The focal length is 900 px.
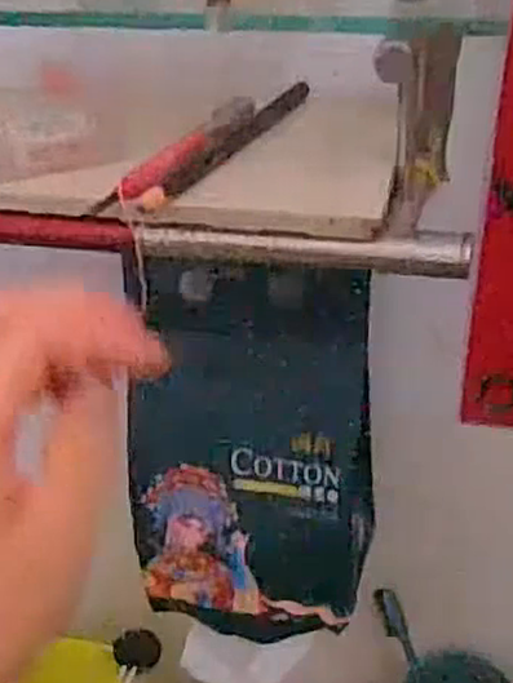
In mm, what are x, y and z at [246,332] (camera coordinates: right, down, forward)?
(-5, -3, 493)

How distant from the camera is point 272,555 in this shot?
1.707 feet

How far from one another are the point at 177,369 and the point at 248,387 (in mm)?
41

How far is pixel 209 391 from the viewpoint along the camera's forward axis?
0.506m

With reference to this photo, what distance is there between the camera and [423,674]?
0.619 m

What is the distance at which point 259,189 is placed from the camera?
397 mm

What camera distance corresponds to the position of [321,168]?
40.9 cm

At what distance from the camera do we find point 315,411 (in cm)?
49.5

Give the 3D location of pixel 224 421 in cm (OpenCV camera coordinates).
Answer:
(-1.8, 4.6, 50.9)

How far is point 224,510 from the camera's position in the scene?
0.520 meters

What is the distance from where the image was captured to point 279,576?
522 millimetres

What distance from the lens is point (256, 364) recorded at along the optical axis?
49.8 cm

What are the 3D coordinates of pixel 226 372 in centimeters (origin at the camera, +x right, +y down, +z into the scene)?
(-1.6, 1.8, 50.2)
